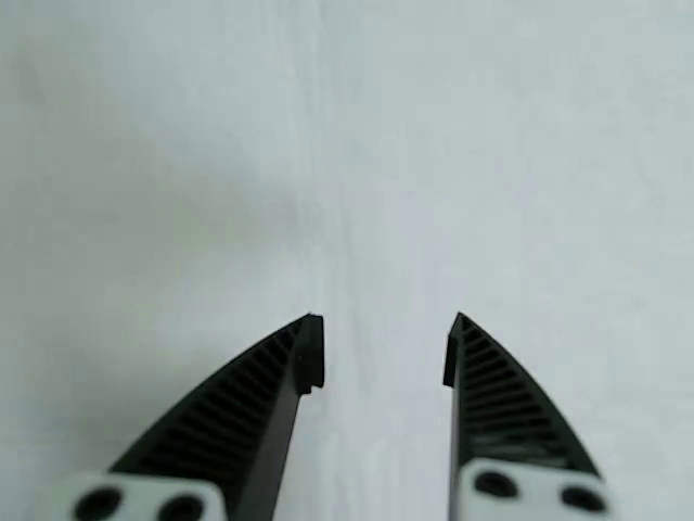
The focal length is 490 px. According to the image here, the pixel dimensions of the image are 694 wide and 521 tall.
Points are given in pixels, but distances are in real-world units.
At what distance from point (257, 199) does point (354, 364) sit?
0.250 feet

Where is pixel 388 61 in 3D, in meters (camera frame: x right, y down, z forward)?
(0.015, -0.074, 0.181)

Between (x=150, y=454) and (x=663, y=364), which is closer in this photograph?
(x=150, y=454)

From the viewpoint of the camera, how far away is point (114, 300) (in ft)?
0.668

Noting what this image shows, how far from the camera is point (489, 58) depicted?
17.7cm

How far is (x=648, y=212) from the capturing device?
179 mm

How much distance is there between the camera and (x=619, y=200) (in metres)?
0.179

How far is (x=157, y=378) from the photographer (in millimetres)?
206

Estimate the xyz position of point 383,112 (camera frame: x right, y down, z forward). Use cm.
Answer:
(1.4, -5.6, 18.3)

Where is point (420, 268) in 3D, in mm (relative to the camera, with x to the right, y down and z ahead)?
(28, 3, 190)

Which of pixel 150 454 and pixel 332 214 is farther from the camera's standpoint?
pixel 332 214

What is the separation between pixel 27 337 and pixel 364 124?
0.550ft

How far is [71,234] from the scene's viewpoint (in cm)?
20.2

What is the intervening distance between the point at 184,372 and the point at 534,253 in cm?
14.8

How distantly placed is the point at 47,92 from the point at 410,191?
149 mm

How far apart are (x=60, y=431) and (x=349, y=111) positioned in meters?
0.184

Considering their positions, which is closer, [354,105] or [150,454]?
[150,454]

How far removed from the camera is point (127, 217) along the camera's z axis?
0.198 m

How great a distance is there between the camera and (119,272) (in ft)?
0.662

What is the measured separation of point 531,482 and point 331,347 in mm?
128

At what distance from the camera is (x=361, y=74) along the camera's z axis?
18.2cm
